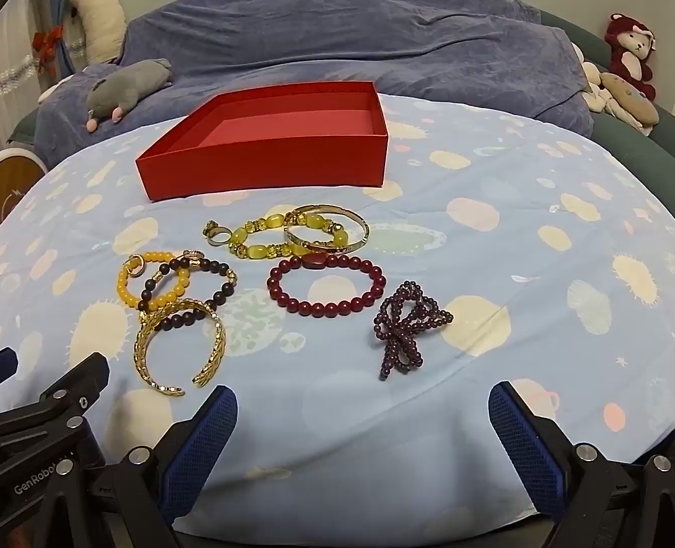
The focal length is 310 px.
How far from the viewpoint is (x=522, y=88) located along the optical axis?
84.5 cm

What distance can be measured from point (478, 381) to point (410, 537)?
85mm

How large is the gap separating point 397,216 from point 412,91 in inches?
32.24

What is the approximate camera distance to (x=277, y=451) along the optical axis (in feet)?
0.407

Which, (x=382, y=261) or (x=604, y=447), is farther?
(x=382, y=261)

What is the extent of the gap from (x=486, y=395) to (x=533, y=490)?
7.8 centimetres

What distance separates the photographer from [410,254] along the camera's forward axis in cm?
20.9

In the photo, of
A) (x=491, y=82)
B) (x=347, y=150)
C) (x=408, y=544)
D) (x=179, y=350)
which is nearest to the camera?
(x=408, y=544)

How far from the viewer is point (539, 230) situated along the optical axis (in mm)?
230

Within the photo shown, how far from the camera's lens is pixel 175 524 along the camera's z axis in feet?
0.317

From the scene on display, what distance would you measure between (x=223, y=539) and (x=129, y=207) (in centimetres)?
31.9

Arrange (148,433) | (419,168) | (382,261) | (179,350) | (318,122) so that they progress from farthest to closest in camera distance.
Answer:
(318,122)
(419,168)
(382,261)
(179,350)
(148,433)

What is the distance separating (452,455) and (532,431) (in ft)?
0.197

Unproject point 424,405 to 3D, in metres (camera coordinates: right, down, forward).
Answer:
(0.041, 0.063, 0.136)

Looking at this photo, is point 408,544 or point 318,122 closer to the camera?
point 408,544

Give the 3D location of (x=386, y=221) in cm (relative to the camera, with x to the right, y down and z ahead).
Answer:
(3.7, -4.0, 23.5)

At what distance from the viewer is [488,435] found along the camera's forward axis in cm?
12.2

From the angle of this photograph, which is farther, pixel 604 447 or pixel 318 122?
pixel 318 122

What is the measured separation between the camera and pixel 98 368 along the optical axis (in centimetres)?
11.9

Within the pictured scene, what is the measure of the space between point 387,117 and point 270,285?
337mm

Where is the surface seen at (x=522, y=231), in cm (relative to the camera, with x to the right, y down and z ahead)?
(15.3, -3.9, 22.8)

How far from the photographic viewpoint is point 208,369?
0.492 feet

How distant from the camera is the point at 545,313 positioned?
0.169 m
